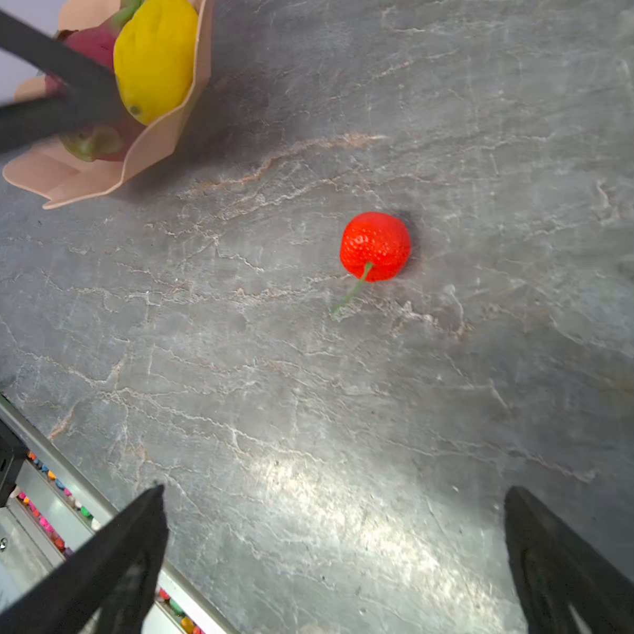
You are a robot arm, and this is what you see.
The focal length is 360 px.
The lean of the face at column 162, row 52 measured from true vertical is 35 deg.
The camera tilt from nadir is 30 deg.
